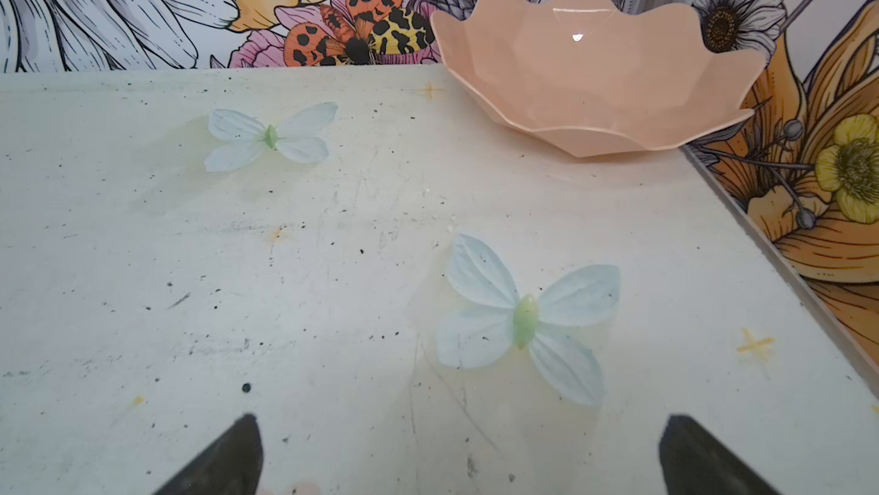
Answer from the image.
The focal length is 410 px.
Which way should the end effector shift to line up with the peach bowl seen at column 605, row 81, left or right?
=> right
How far from the tips of my gripper is the small yellow cross seen at column 754, row 346 (cm)? Number only.
=> 20.2
Need the vertical delta between the gripper's pointing axis and the peach bowl in end-effector coordinates. I need it in cm. Number only. Positive means up.
=> 1.3
The peach bowl — how far ahead of the fingertips along the approach axis (cm)? Number only.
=> 33.2
